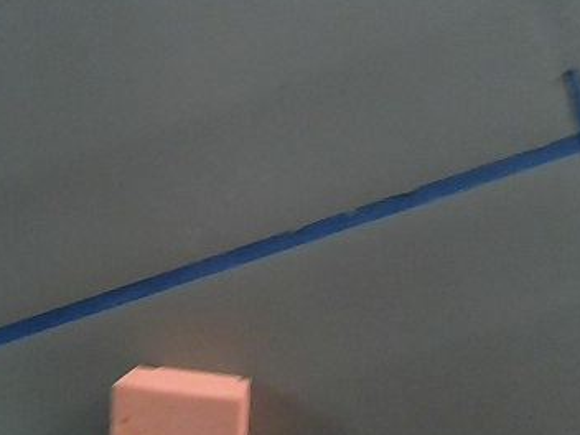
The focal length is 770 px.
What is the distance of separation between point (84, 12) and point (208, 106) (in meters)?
0.09

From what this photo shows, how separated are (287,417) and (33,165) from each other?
198mm

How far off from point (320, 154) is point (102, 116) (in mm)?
122

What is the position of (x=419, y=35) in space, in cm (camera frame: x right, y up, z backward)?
(6.8, 9.7, -42.2)

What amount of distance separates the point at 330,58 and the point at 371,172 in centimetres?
6.5

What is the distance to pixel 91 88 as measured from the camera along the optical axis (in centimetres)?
42.0

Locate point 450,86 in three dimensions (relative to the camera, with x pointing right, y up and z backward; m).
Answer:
(0.085, 0.070, -0.422)

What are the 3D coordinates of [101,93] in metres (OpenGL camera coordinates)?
(-0.104, 0.069, -0.420)

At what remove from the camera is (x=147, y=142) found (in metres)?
0.42

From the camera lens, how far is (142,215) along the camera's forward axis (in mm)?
419

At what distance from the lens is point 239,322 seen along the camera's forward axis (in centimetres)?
41.9

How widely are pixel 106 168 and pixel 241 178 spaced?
0.07 meters

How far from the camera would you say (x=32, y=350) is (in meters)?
0.42

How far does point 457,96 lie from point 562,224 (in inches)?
3.47

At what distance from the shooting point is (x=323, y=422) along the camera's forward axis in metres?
0.42

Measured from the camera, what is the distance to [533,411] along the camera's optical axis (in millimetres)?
420

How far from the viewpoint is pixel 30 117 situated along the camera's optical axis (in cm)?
41.9

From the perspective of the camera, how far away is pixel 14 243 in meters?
0.42
